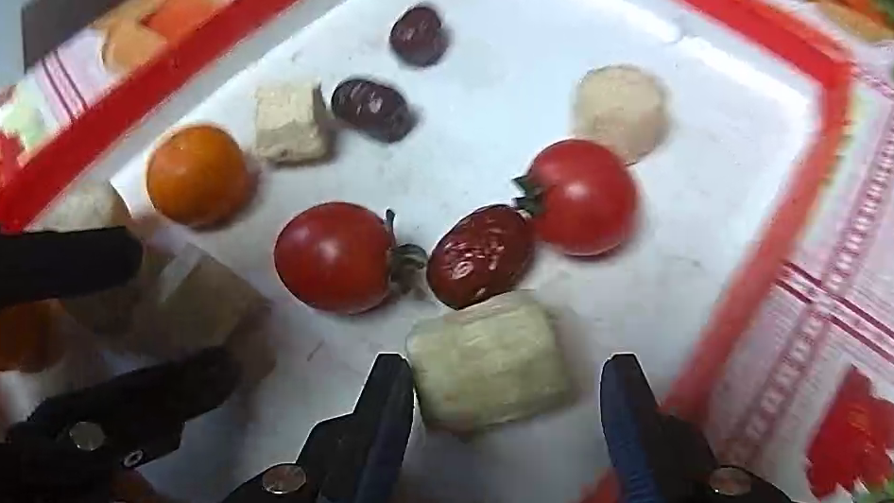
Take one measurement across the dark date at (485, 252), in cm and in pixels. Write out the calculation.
Actual size ≈ 3.0 cm
Opposite edges: (427, 277), (533, 233)
Apparent size = √((533 − 427)² + (277 − 233)²) = 115 px
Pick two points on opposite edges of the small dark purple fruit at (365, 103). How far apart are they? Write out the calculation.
Actual size ≈ 2.8 cm
Opposite edges: (336, 89), (412, 127)
Apparent size = √((412 − 336)² + (127 − 89)²) = 85 px
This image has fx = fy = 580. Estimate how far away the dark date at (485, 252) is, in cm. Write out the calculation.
Distance from the camera = focal length × actual size / apparent size = 580 × 3.0 / 115 = 15.1 cm
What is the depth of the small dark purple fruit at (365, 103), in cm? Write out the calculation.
Distance from the camera = focal length × actual size / apparent size = 580 × 2.8 / 85 = 19.1 cm
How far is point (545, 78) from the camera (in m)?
0.207
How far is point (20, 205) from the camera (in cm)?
15.7
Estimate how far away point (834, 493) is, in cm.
12.6
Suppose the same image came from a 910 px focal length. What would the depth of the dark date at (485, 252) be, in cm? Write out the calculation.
Distance from the camera = focal length × actual size / apparent size = 910 × 3.0 / 115 = 23.7 cm
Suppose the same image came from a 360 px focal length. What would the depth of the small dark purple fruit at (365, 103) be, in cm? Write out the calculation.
Distance from the camera = focal length × actual size / apparent size = 360 × 2.8 / 85 = 11.9 cm
